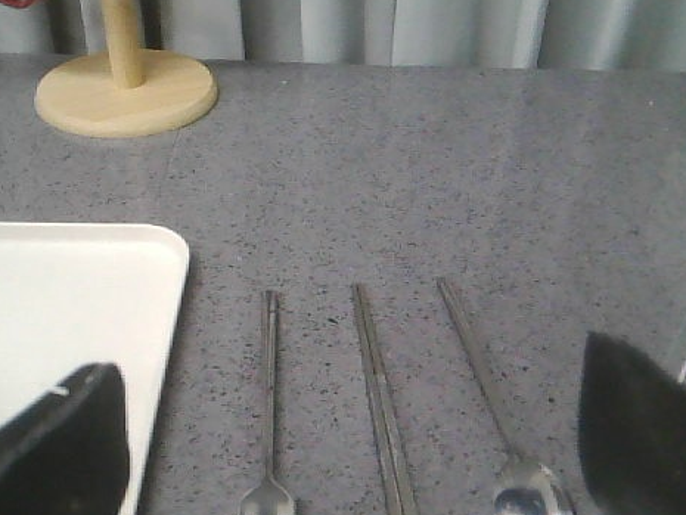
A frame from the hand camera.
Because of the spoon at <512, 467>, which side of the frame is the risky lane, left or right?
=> Right
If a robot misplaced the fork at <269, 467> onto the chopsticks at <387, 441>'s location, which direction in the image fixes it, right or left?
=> Left
